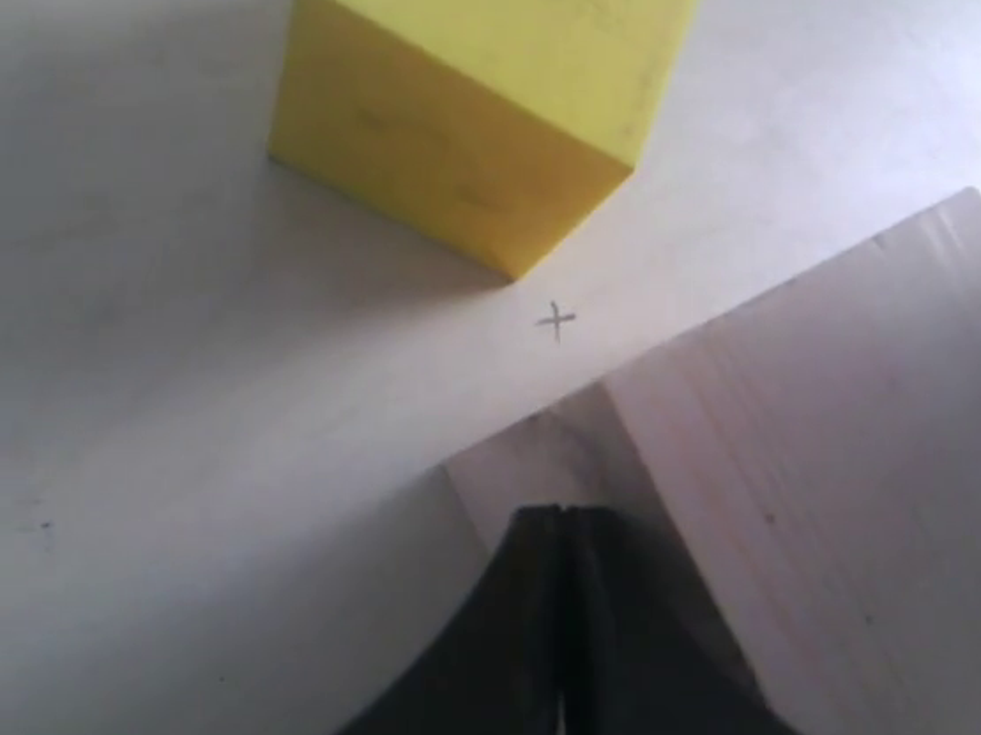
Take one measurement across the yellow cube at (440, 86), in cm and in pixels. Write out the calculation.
Physical size ≈ 6.0 cm
Edge pixels: (286, 60), (648, 123)
Size in the image = sqrt((648 - 286)^2 + (123 - 60)^2) = 367 px
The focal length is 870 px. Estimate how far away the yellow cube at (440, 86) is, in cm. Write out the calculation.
Distance from the camera = focal length * physical size / size in the image = 870 * 6.0 / 367 = 14.2 cm
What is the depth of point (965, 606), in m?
0.111
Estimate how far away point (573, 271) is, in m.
0.200
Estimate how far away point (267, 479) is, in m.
0.163
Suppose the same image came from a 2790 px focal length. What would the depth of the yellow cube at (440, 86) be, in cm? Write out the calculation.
Distance from the camera = focal length * physical size / size in the image = 2790 * 6.0 / 367 = 45.6 cm
